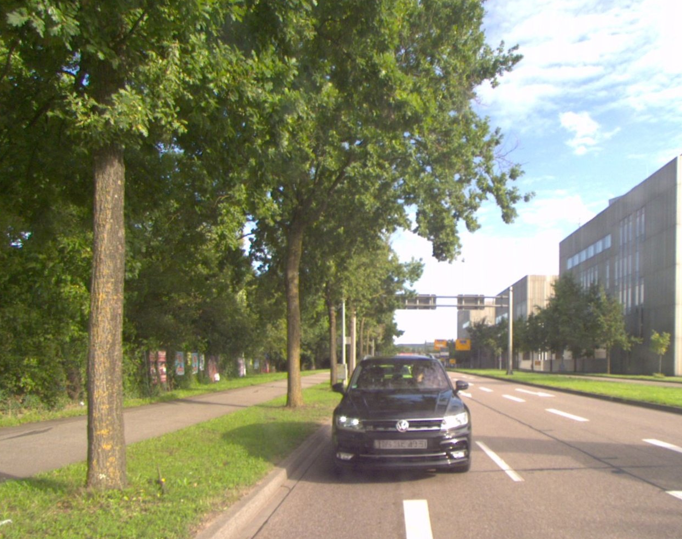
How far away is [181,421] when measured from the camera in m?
12.5

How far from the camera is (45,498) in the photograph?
555cm

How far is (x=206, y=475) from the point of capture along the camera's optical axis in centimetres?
653

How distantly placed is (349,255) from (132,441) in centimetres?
1095

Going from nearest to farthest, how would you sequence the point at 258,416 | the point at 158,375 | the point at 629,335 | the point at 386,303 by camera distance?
the point at 258,416, the point at 158,375, the point at 386,303, the point at 629,335

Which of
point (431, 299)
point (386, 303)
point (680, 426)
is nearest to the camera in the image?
point (680, 426)

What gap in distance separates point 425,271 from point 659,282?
3717 centimetres

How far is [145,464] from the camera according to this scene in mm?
7394

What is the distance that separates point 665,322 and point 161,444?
58.5 metres

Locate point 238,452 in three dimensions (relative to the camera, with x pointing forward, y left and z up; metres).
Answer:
(8.21, 1.72, -3.10)

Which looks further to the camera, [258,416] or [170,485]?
[258,416]

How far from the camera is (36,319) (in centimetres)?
1206

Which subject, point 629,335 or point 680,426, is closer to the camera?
point 680,426

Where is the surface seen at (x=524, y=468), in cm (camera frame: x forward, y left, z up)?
(690, -278, -297)

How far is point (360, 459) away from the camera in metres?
5.59

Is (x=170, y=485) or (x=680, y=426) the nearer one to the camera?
(x=170, y=485)

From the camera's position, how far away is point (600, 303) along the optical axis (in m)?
52.2

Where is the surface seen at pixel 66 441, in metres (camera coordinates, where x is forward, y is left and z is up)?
(9.31, 5.04, -3.21)

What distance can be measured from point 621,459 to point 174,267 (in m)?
15.3

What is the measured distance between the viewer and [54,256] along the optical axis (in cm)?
1042

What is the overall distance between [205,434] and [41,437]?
9.69 feet

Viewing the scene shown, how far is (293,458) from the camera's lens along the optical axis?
7.61 m

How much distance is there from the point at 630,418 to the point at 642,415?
755mm
